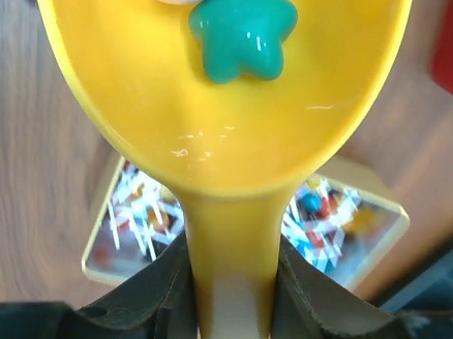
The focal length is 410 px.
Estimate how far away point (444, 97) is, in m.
0.284
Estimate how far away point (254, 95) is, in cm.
8.2
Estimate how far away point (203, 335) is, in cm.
11.9
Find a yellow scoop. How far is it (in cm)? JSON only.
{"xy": [235, 145], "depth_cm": 8.3}
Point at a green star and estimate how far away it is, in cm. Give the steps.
Location: (242, 25)
Opposite edges: (192, 32), (295, 24)
Size in the image = sqrt((295 - 192)^2 + (32 - 24)^2) = 103 px
Actual size: about 2.0 cm
Depth = focal length * actual size / size in the image = 410 * 2.0 / 103 = 8.0 cm
